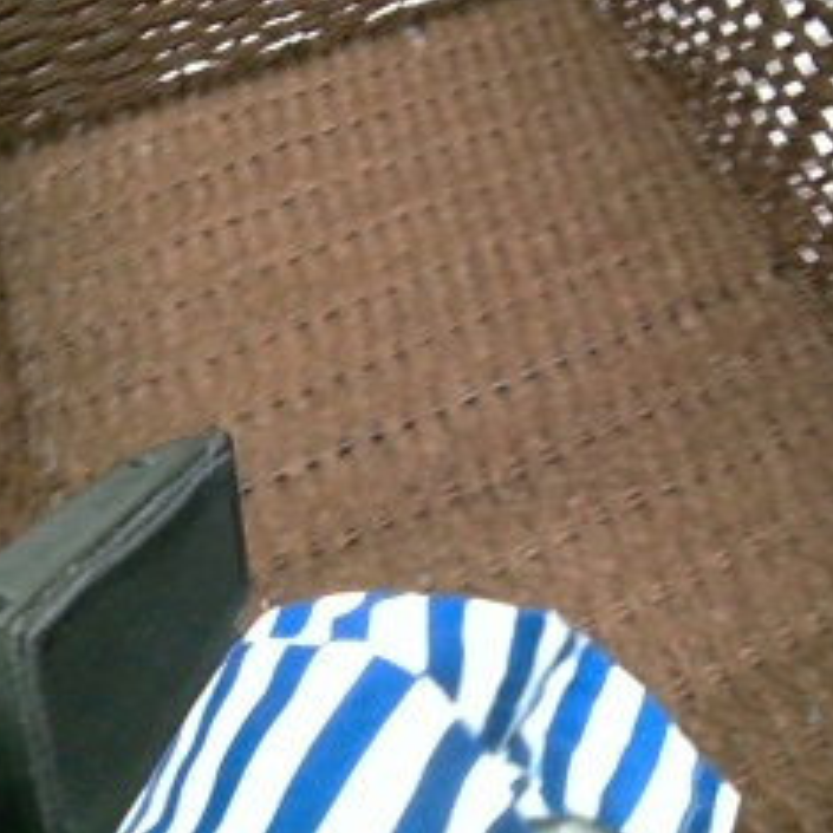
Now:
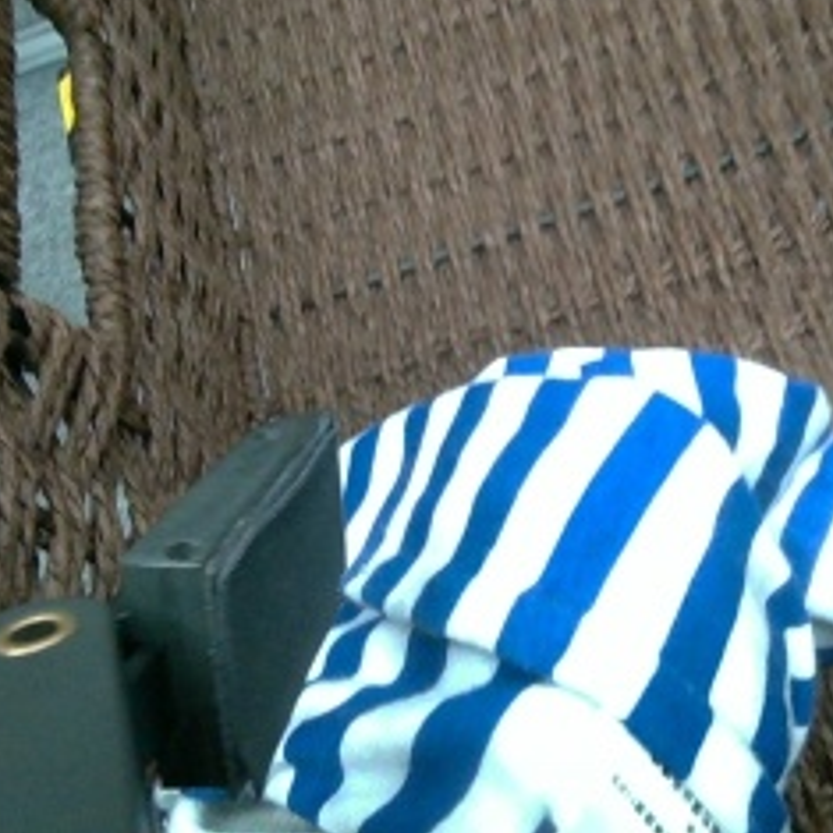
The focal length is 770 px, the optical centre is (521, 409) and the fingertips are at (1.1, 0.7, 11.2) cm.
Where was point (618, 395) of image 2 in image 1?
[349, 656]
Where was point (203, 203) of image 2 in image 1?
[13, 454]
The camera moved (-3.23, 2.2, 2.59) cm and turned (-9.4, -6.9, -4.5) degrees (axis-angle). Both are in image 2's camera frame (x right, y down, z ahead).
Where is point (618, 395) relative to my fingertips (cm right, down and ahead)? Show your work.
Same point in image 1: (349, 656)
Lens distortion: small
Without the rotation = (349, 656) rotated by (9.4, 6.9, 4.5) degrees = (436, 509)
Shift in x = 436 − 618 = -182 px
Pixels from centre = 436 − 521 = -85 px
Depth = (focal length × move right − pixels from centre × move ahead) / shift = (770 × (-3.23) − (-85) × 2.59) / (-182) = (-2487.1 − (-220.15)) / (-182) = -2266.95 / (-182) = 12.5 cm
Right of the camera = (x − centre x) × depth / focal length = (618 − 521) × 12.5 / 770 = 1.6 cm
Down from the camera = (y − centre y) × depth / focal length = (395 − 409) × 12.5 / 770 = -0.2 cm
From the fingertips = (right, down, depth) − fingertips = (1.6, -0.2, 12.5) − (1.1, 0.7, 11.2) = (0.5, -0.9, 1.3) cm
Would closing now pinch that exact spot? maybe
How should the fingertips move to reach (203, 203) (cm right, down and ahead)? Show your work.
Same point in image 1: (13, 454)
Lens distortion: small
Without the rotation = (13, 454) rotated by (9.4, 6.9, 4.5) degrees = (137, 294)
Shift in y = 294 − 203 = 91 px
Pixels from centre = 294 − 409 = -115 px
Depth = (focal length × move down − pixels from centre × move ahead) / shift = (770 × 2.2 − (-115) × 2.59) / 91 = (1694 − (-297.85)) / 91 = 1991.85 / 91 = 21.9 cm
Right of the camera = (x − centre x) × depth / focal length = (203 − 521) × 21.9 / 770 = -9.0 cm
Down from the camera = (y − centre y) × depth / focal length = (203 − 409) × 21.9 / 770 = -5.9 cm
From the fingertips = (right, down, depth) − fingertips = (-9.0, -5.9, 21.9) − (1.1, 0.7, 11.2) = (-10.1, -6.6, 10.7) cm
Would closing now pinch that exact spot? no
